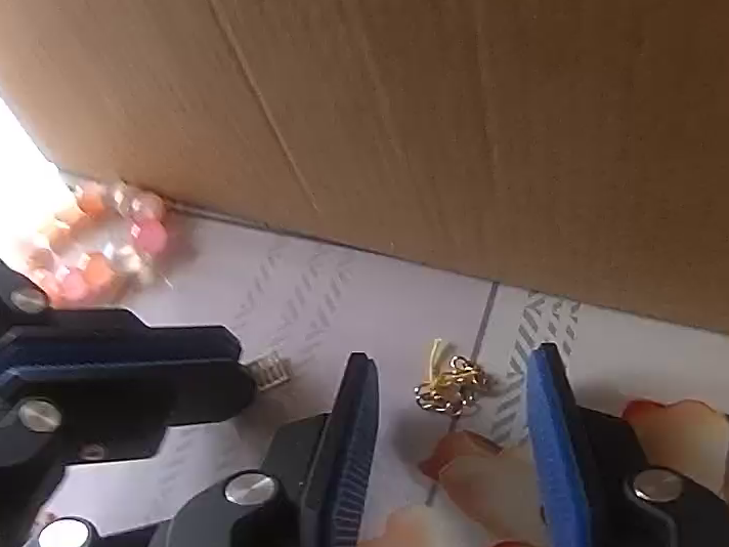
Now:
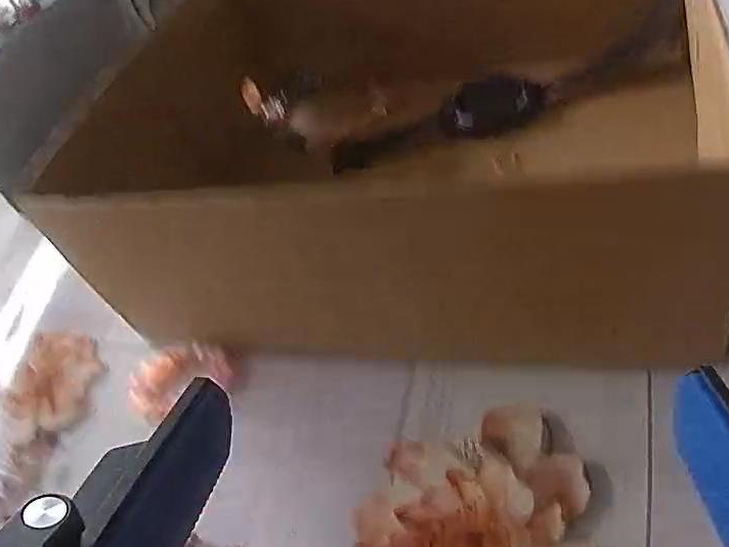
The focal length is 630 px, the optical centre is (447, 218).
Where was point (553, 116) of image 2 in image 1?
out of view
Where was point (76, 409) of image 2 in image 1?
out of view
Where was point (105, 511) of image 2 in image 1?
on the gripper
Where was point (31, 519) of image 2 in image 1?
on the gripper
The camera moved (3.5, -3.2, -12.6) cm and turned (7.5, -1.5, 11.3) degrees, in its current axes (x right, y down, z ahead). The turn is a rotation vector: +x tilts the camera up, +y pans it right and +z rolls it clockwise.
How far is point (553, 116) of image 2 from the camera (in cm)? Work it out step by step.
In image 1: out of view, so can't triangulate
Depth by eye ~ 35.1 cm
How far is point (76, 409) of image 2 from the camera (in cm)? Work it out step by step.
In image 1: out of view, so can't triangulate
Depth by eye ~ 30.3 cm
